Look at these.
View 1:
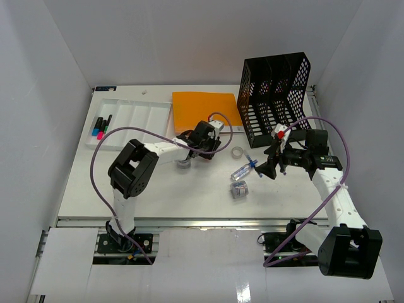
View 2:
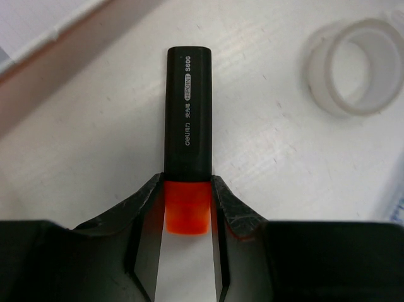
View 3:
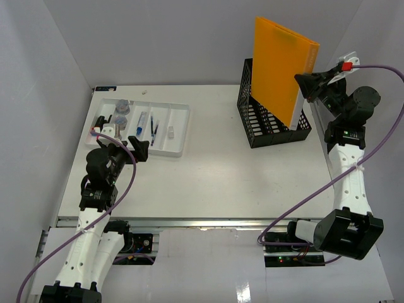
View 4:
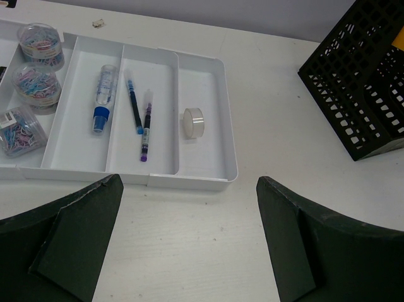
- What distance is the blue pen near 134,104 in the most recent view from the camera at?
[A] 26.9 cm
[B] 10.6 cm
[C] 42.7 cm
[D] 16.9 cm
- C
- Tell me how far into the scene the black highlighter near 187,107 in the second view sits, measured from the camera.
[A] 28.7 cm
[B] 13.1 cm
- B
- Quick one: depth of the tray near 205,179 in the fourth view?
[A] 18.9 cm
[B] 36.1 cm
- B
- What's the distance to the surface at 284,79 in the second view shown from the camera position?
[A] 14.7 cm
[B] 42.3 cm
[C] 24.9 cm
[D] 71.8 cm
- A
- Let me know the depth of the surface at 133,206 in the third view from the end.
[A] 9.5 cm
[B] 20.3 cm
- A
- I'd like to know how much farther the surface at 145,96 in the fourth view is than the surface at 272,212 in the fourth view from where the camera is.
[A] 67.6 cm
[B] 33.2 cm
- B
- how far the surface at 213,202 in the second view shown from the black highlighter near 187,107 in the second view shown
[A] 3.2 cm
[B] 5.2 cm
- B
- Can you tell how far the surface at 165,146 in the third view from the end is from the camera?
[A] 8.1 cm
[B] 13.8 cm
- B
